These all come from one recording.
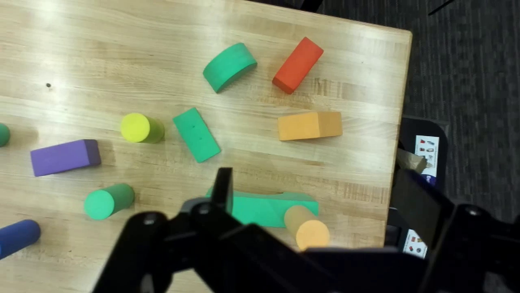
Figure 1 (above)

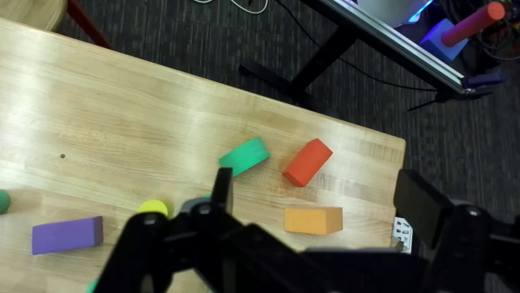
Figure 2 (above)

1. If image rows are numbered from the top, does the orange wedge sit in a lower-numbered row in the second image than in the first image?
No
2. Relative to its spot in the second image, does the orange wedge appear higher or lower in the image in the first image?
Higher
